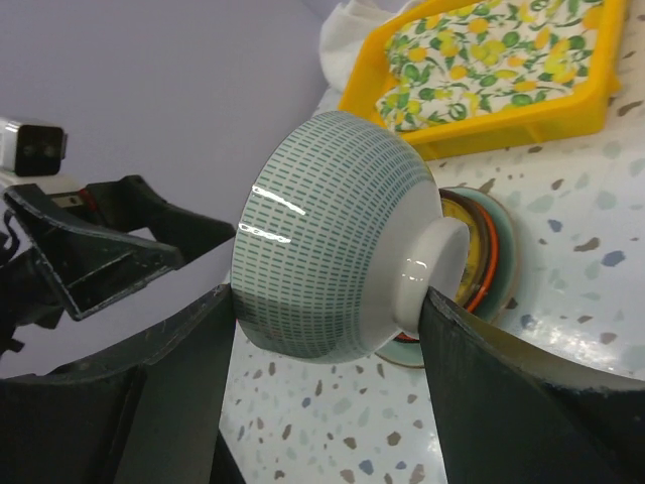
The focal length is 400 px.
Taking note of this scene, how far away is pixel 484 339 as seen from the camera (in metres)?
0.092

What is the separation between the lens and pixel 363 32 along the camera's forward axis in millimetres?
706

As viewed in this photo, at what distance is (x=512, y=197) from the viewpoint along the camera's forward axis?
1.295ft

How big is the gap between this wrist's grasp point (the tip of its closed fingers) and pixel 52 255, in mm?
221

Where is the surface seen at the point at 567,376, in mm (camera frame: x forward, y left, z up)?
(65, -39, -21)

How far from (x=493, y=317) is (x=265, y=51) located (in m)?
0.681

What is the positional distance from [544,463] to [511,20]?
51.4 cm

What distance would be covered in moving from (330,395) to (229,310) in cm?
36.4

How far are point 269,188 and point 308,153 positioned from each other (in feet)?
0.057

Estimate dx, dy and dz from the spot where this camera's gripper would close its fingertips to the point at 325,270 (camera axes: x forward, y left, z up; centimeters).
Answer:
(-2.4, 0.0, 1.1)

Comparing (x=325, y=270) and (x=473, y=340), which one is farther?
(x=325, y=270)

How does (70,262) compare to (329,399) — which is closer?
(70,262)

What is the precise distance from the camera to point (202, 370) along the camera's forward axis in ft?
0.353

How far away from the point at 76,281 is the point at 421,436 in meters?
0.313

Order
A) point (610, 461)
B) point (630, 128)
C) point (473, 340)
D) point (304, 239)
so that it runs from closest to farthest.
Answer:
point (610, 461) → point (473, 340) → point (304, 239) → point (630, 128)

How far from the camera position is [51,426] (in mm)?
53

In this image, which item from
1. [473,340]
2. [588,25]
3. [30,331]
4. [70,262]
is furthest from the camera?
[30,331]

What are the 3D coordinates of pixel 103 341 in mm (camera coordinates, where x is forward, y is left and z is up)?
(738, 427, -175)

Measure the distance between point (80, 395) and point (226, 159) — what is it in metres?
0.773

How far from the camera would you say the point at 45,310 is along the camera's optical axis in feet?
1.116

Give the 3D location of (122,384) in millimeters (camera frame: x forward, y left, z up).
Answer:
(68, 36, -24)

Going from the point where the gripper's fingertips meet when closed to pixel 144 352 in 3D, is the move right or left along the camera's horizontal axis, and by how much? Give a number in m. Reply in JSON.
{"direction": "left", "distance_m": 0.039}

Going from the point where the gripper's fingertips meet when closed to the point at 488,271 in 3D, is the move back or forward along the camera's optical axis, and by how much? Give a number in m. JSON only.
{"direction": "forward", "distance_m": 0.180}

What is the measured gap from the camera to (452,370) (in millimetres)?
108

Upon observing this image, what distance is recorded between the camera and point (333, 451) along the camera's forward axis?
1.399 ft

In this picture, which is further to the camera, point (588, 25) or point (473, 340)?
point (588, 25)

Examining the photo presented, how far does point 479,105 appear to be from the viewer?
400 mm
